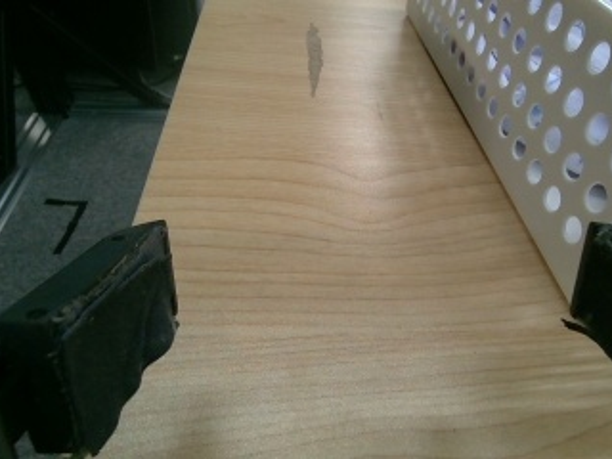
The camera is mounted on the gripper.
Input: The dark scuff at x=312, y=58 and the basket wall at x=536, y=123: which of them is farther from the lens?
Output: The dark scuff.
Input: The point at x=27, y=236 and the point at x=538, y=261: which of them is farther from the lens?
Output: The point at x=27, y=236.
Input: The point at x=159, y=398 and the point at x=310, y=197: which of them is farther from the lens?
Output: The point at x=310, y=197.
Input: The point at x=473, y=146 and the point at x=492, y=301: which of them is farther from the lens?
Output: The point at x=473, y=146.
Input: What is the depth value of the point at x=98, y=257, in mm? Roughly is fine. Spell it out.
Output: Seventy-five millimetres.
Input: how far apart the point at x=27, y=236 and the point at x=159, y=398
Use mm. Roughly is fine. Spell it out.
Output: One thousand twenty-four millimetres.
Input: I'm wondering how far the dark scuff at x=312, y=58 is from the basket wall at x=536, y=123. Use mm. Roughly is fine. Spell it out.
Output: One hundred forty-four millimetres.
